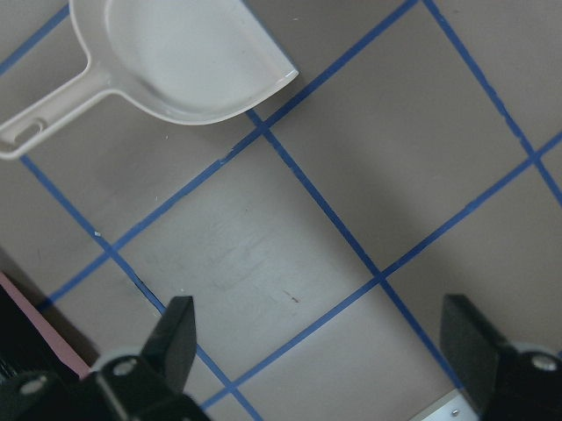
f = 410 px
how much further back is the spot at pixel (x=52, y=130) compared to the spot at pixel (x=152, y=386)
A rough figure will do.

~39 centimeters.

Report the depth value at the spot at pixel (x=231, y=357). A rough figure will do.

~51 centimeters.

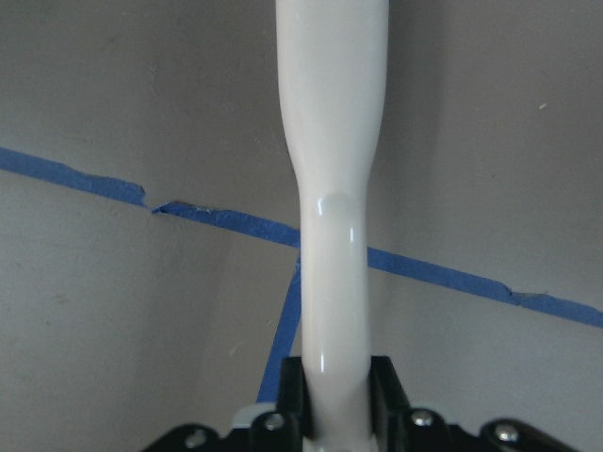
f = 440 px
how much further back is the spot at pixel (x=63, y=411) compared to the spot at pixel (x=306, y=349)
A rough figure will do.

~8 centimeters.

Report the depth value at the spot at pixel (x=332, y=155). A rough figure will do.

~15 centimeters.

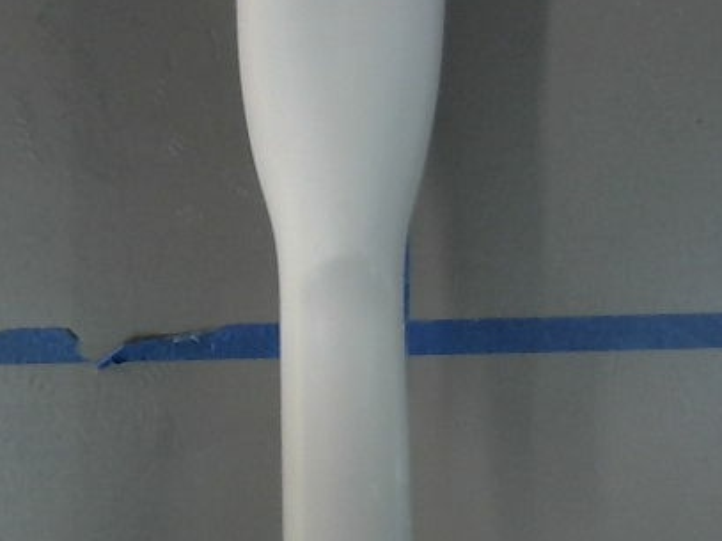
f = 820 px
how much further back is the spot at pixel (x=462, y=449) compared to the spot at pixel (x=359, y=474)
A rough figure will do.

~9 centimeters.

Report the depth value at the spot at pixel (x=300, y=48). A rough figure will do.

~15 centimeters.

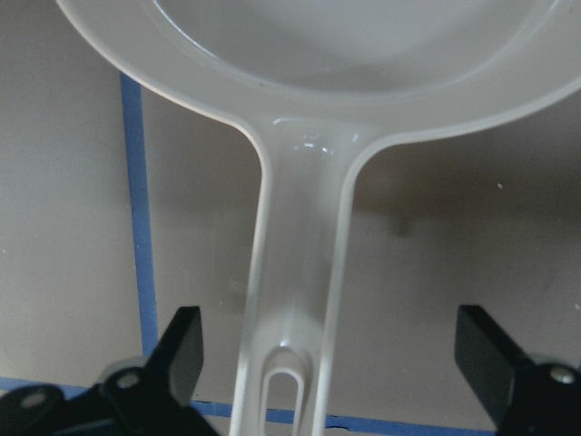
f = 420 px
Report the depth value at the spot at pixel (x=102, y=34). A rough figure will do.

~15 centimeters.

